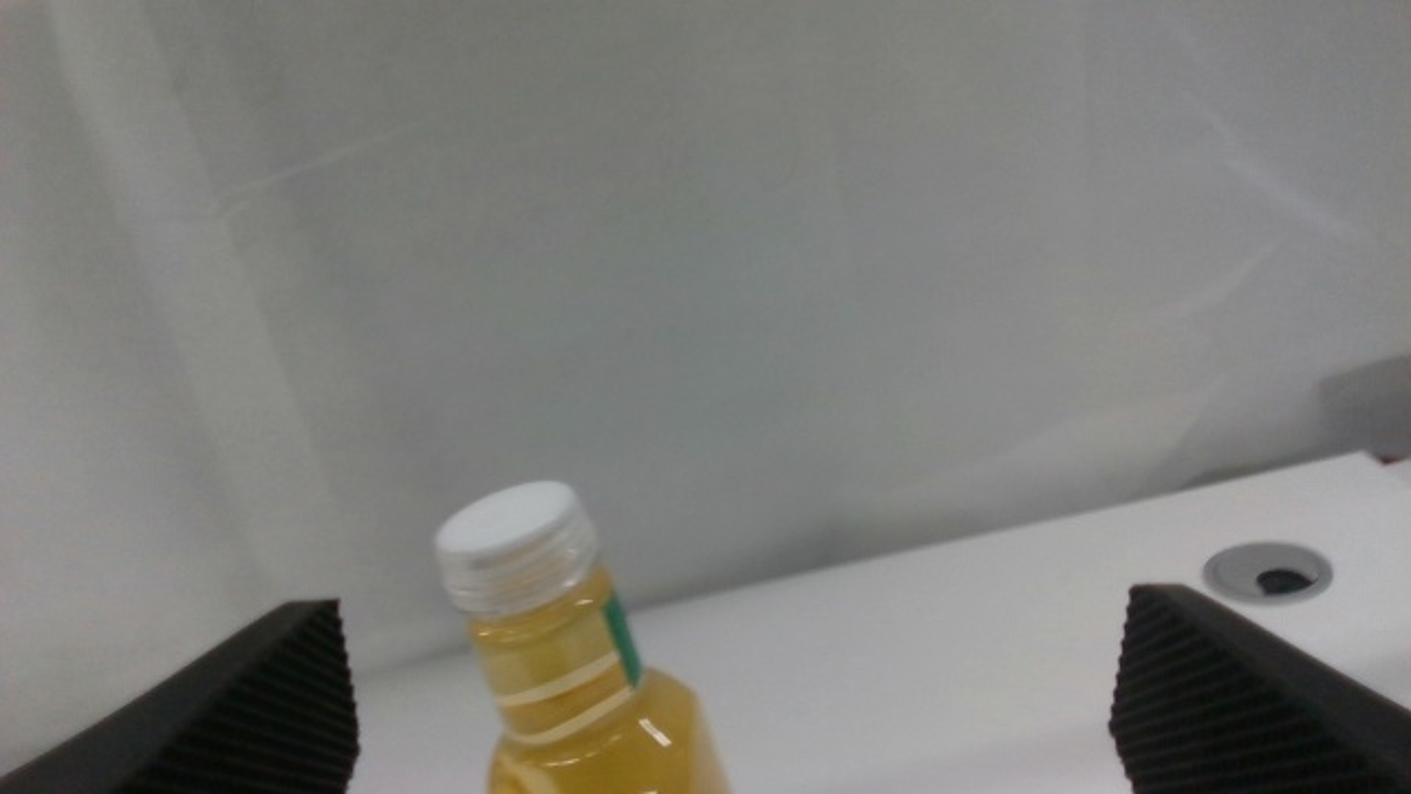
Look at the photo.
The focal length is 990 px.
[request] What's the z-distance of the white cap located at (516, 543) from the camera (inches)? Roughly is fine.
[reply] That's 9 in.
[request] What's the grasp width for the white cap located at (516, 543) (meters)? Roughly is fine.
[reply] Around 0.04 m across.
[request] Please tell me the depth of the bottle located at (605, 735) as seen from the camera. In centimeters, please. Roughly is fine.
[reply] The depth is 25 cm.
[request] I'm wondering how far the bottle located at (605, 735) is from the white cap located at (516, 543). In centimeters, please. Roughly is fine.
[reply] Somewhere around 6 cm.
